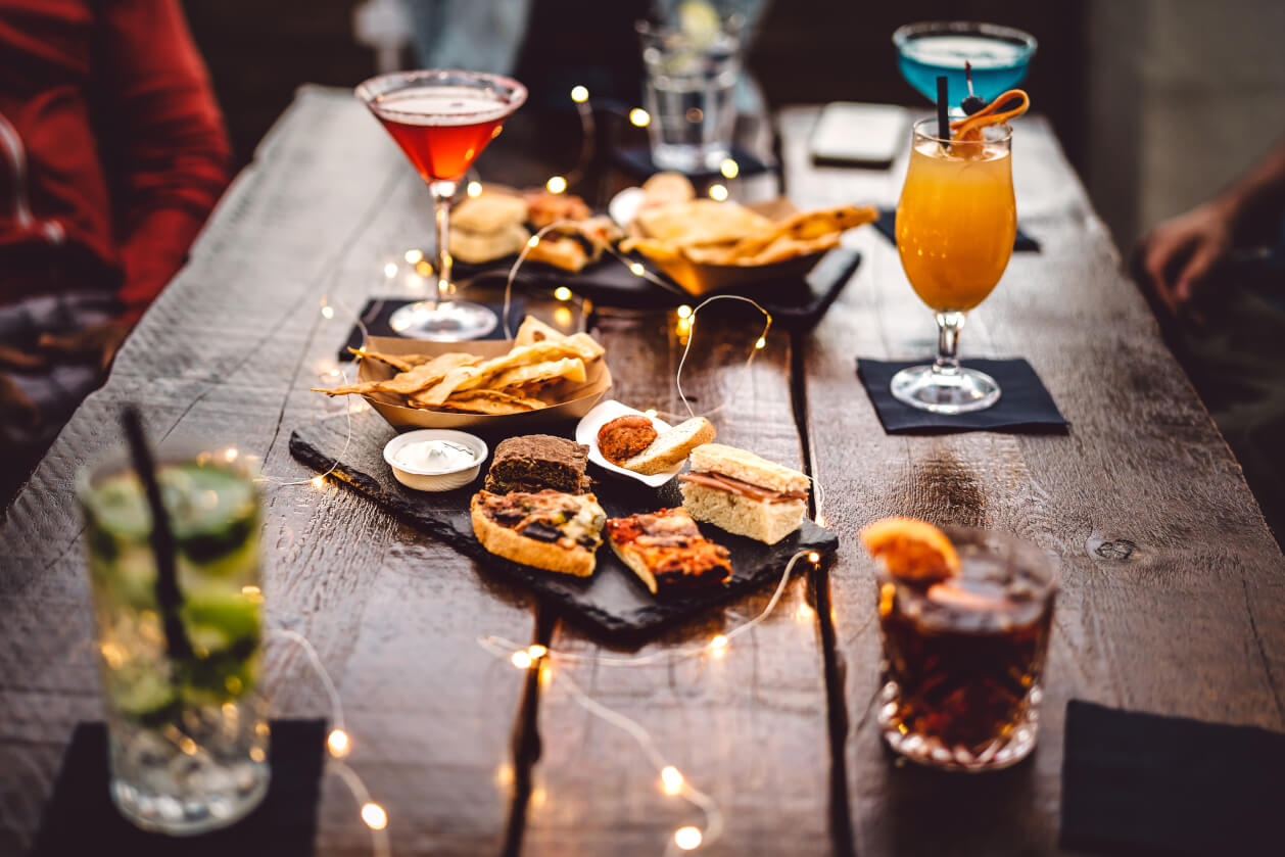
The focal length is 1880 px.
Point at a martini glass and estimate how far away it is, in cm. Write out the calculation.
Position in the image: (441, 162)
Edge pixels: (441, 69), (443, 339)
Apparent size = √((443 - 441)² + (339 - 69)²) = 270 px
Real size ≈ 17.1 cm
Depth = focal length · real size / apparent size = 1880 · 17.1 / 270 = 119.1 cm
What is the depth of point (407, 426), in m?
1.023
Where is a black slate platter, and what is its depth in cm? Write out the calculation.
Position in the image: (568, 592)
Edge pixels: (290, 449), (835, 550)
Apparent size = √((835 - 290)² + (550 - 449)²) = 554 px
Real size ≈ 27.5 cm
Depth = focal length · real size / apparent size = 1880 · 27.5 / 554 = 93.3 cm
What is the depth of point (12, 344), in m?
1.359
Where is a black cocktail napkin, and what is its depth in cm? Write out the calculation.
Position in the image: (1001, 417)
Edge pixels: (867, 393), (1060, 412)
Apparent size = √((1060 - 867)² + (412 - 393)²) = 194 px
Real size ≈ 11.3 cm
Depth = focal length · real size / apparent size = 1880 · 11.3 / 194 = 109.5 cm
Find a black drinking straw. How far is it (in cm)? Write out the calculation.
Position in the image: (157, 536)
Edge pixels: (131, 405), (183, 657)
Apparent size = √((183 - 131)² + (657 - 405)²) = 257 px
Real size ≈ 10.0 cm
Depth = focal length · real size / apparent size = 1880 · 10.0 / 257 = 73.2 cm
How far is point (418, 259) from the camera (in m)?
1.316
